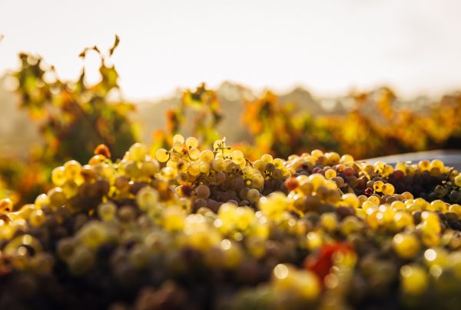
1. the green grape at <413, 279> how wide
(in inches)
About 0.5 in across.
